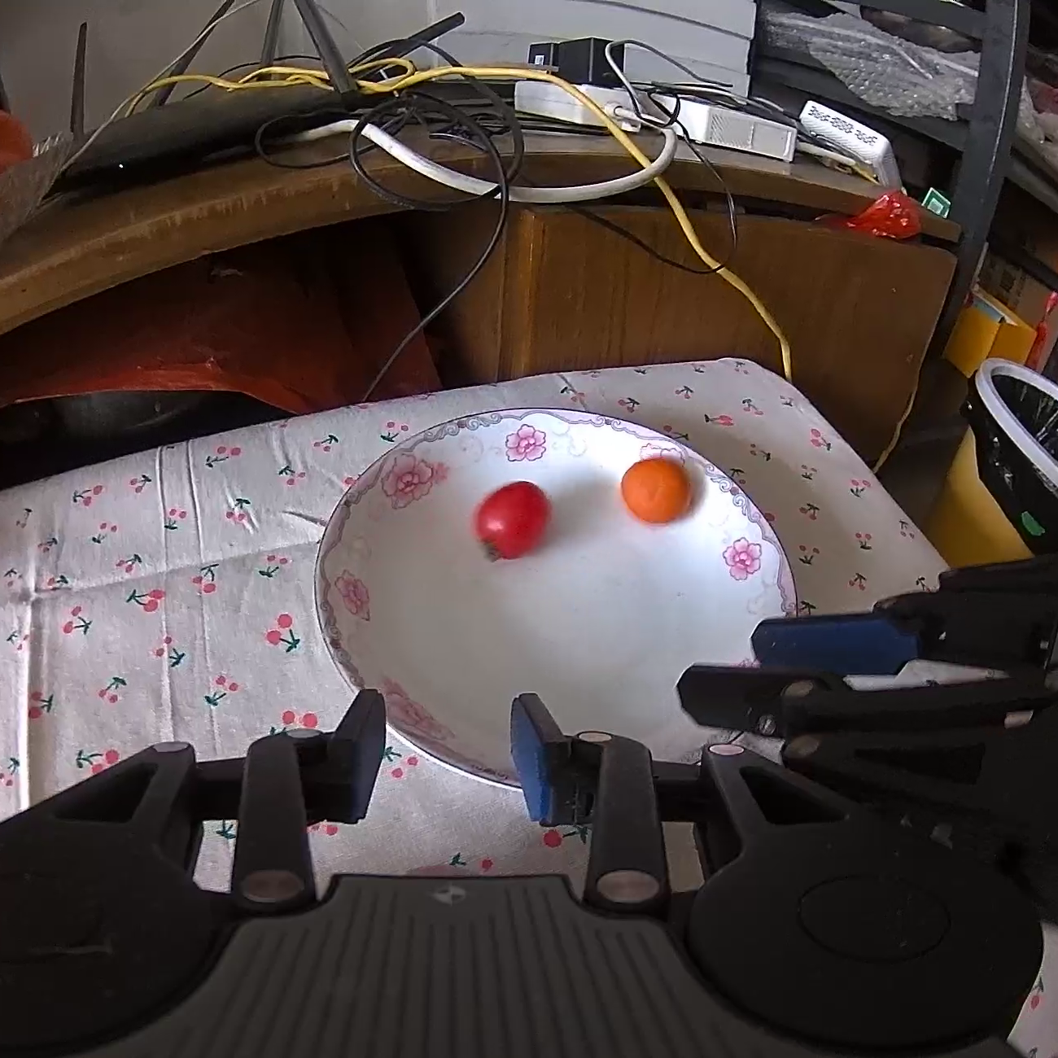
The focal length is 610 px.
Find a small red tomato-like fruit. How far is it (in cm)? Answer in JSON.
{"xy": [512, 518], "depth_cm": 24.5}
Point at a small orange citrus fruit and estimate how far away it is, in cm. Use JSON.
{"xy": [657, 491], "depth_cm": 24.9}
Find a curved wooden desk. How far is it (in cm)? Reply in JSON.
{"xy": [283, 203], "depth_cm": 21.7}
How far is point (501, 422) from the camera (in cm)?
27.7
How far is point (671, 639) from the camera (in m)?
0.225
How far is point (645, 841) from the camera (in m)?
0.068
